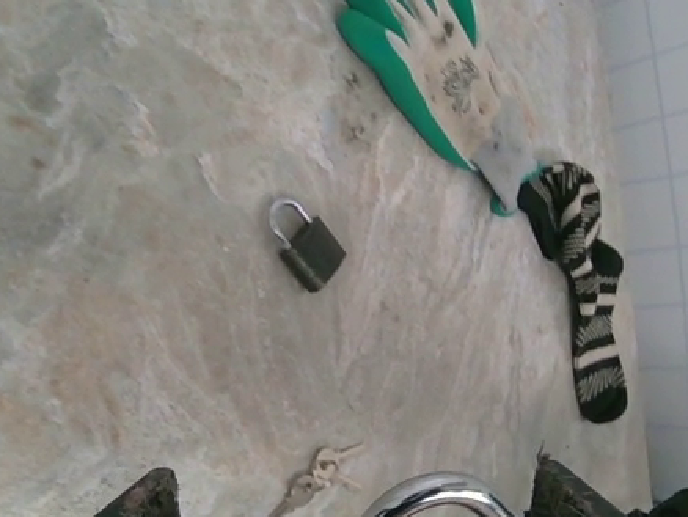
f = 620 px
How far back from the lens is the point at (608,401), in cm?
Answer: The camera is 53.9 centimetres from the point at (608,401).
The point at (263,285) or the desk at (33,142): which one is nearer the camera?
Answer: The desk at (33,142), it seems.
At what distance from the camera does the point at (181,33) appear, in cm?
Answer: The point at (181,33) sits about 30.5 centimetres away.
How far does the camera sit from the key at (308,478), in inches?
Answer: I'd estimate 12.6 inches.
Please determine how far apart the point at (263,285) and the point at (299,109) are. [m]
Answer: My estimate is 0.104 metres.
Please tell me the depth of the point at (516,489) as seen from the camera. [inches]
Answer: Maybe 17.7 inches.
